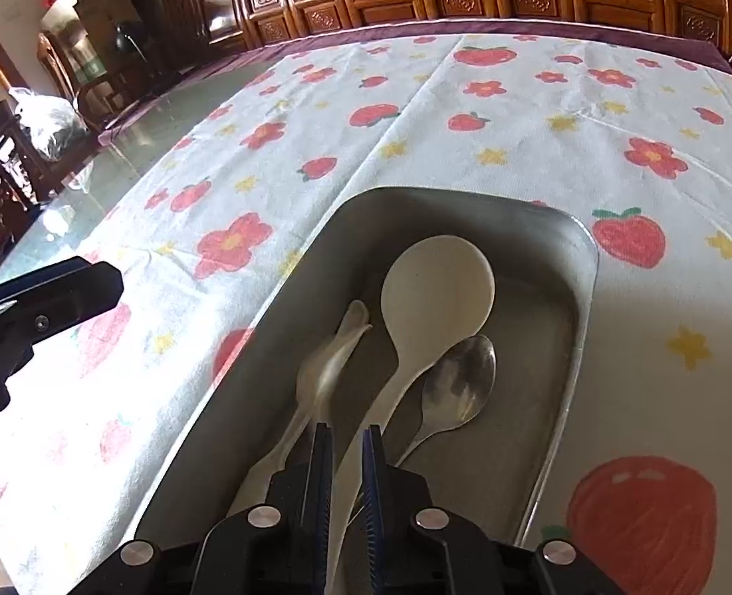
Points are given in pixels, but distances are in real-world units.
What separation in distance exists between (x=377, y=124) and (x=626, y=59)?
1.140 feet

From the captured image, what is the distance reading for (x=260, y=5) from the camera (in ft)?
3.998

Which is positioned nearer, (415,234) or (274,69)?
(415,234)

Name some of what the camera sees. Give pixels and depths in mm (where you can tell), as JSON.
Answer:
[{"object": "rectangular steel tray", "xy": [580, 315]}, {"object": "cream ladle-like spoon", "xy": [438, 294], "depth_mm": 188}, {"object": "cream plastic fork", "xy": [321, 382], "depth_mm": 186}]

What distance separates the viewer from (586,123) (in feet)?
0.957

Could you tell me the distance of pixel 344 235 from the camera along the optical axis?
0.201 m

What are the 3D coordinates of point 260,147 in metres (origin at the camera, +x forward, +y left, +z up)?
(0.403, 0.109, 0.161)

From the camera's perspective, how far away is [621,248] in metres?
0.205

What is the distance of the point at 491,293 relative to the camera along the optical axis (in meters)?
0.179

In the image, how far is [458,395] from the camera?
171 mm

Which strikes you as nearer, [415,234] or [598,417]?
[598,417]

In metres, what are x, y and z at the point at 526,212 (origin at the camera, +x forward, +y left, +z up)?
(0.170, -0.071, 0.039)

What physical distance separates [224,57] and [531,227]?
5.665ft

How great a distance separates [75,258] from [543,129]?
0.333 m

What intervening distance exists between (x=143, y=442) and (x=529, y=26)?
3.706 feet

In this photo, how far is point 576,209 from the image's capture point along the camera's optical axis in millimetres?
232

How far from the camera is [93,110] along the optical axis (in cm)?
126.8

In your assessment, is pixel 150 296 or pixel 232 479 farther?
pixel 150 296
